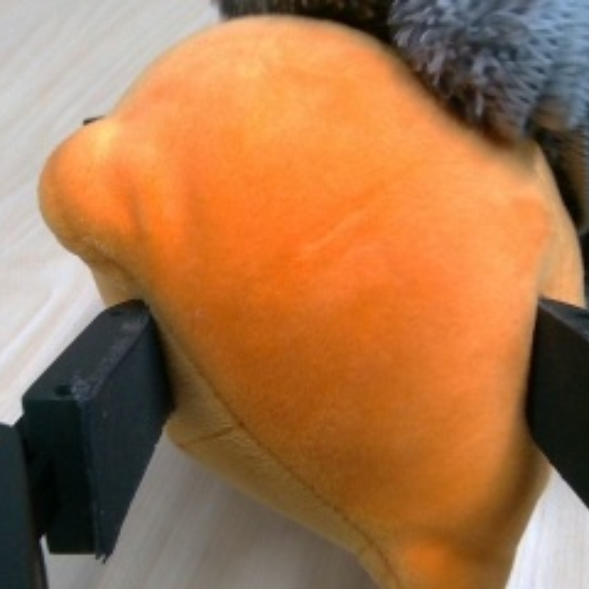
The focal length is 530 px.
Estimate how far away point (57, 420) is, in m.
0.06
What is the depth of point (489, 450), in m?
0.08
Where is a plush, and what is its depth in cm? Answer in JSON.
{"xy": [339, 241], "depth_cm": 7.6}
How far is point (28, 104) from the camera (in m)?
0.28
